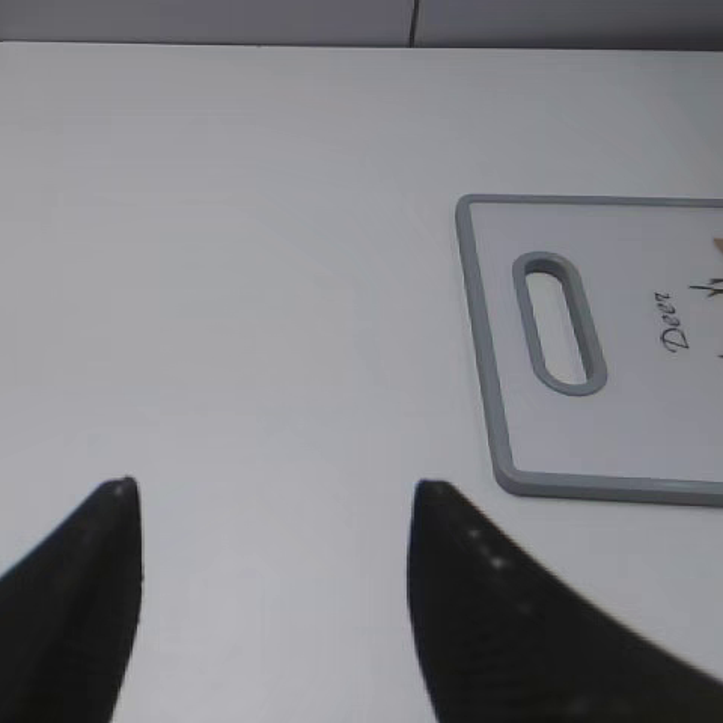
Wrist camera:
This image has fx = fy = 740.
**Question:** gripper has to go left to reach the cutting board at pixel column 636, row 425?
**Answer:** No

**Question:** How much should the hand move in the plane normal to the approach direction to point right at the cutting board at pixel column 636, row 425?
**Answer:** It's 18.9 cm to the right and 10.3 cm down.

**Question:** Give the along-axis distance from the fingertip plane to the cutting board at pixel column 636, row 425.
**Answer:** 24.1 cm in the pointing direction.

